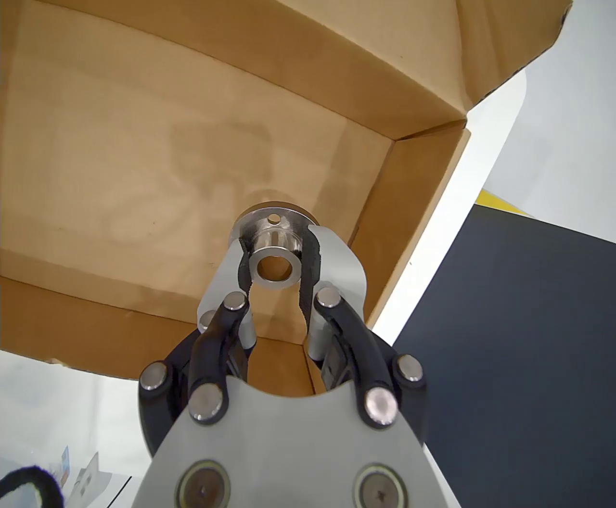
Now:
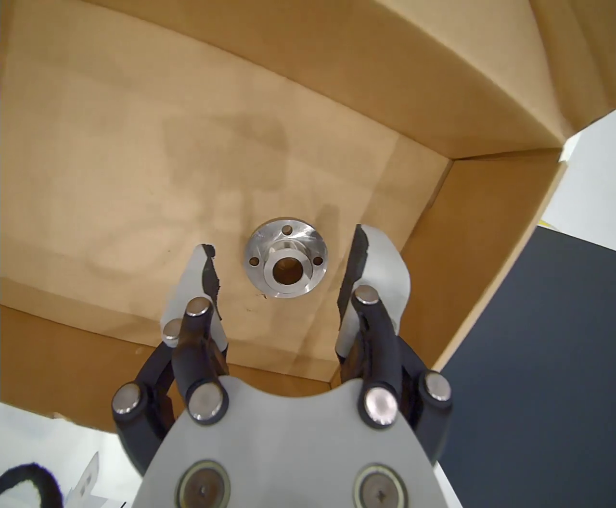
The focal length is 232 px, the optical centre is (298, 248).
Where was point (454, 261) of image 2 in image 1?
[393, 222]
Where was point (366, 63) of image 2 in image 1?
[306, 60]
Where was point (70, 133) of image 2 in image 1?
[70, 122]
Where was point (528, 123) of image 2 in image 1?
[435, 102]
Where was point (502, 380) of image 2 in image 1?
[484, 364]
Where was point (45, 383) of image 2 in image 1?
[45, 336]
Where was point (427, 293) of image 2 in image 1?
[374, 253]
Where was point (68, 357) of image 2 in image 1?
[65, 317]
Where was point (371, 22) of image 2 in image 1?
[300, 29]
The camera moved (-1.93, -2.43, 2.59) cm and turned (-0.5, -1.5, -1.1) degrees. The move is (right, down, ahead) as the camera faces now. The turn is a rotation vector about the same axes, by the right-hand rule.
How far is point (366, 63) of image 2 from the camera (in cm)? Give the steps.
Same point in image 1: (306, 60)
Lens distortion: too large to triangulate
Depth ≈ 9.2 cm
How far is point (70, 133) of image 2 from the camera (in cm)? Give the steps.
Same point in image 1: (70, 122)
Lens distortion: too large to triangulate
Depth ≈ 12.0 cm
